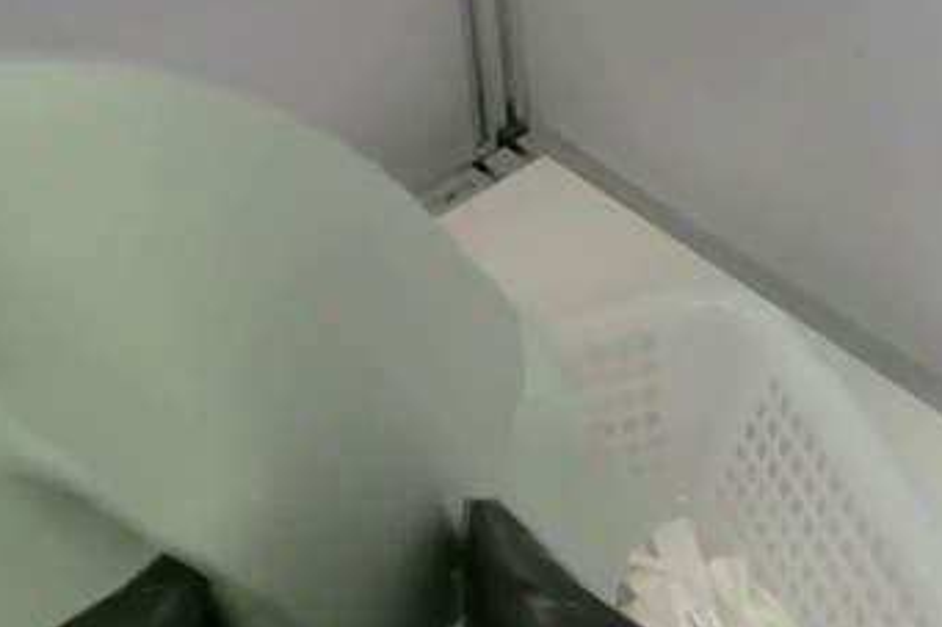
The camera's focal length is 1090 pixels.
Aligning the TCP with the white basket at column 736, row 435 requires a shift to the right.
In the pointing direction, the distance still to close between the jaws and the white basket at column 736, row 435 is 7.9in.
